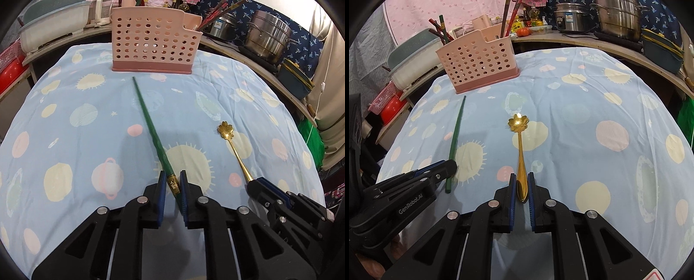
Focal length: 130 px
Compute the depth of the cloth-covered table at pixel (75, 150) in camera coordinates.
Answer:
Approximately 0.125 m.
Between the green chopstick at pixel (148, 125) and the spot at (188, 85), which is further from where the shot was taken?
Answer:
The spot at (188, 85).
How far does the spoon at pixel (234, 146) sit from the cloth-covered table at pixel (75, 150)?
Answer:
Approximately 0.205 m.
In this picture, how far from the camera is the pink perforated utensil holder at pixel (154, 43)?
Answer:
Approximately 0.208 m.
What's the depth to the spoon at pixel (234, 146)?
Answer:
Approximately 0.173 m.
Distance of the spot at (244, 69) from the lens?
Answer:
Approximately 0.379 m.
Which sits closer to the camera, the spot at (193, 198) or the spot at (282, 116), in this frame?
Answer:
The spot at (193, 198).
